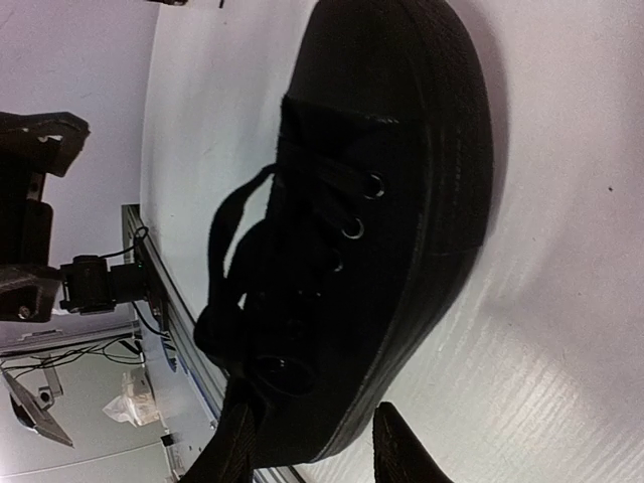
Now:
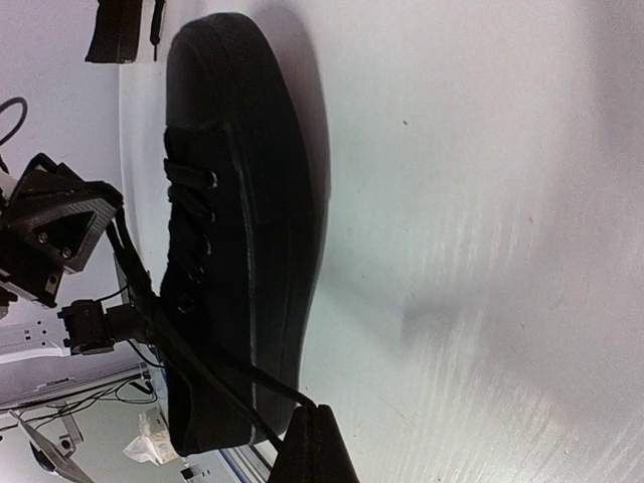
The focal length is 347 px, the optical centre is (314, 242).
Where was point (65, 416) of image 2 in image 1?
[48, 368]
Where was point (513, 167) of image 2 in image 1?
out of view
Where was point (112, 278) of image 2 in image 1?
[115, 231]
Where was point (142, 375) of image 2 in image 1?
[133, 335]
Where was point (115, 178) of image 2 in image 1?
[134, 126]
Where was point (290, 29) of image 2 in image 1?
[470, 23]
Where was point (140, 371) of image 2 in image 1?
[132, 330]
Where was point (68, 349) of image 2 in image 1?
[66, 310]
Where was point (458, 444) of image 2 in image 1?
out of view
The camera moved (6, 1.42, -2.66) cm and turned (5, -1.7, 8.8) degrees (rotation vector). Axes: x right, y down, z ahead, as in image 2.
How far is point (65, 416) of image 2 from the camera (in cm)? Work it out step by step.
In image 1: (48, 368)
Lens distortion: too large to triangulate
Estimated depth ≈ 65.0 cm
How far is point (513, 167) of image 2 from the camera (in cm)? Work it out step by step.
In image 1: out of view, so can't triangulate
Estimated depth ≈ 7.8 cm
